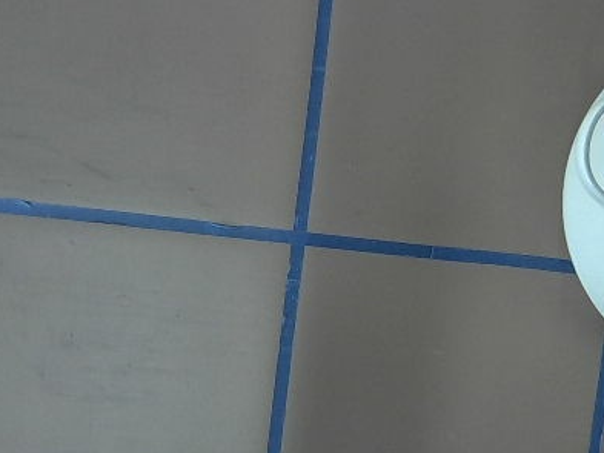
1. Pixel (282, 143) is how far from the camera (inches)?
That's 19.9 in.
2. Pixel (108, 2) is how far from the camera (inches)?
That's 19.6 in.
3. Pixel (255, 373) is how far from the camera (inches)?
That's 20.3 in.
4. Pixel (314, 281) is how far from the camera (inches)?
That's 20.2 in.
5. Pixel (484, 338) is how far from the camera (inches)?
That's 20.4 in.
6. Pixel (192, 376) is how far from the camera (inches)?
That's 20.3 in.
